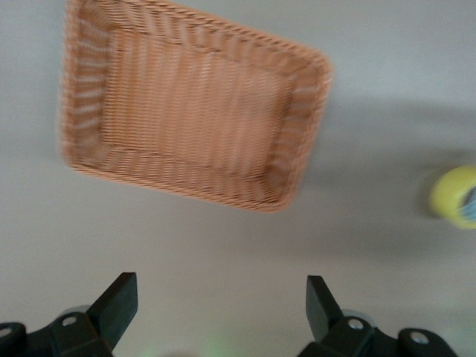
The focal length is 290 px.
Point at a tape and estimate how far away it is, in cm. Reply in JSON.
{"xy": [455, 196], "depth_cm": 51.6}
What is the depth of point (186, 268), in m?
0.554
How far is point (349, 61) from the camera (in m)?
0.452
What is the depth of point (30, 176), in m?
0.462
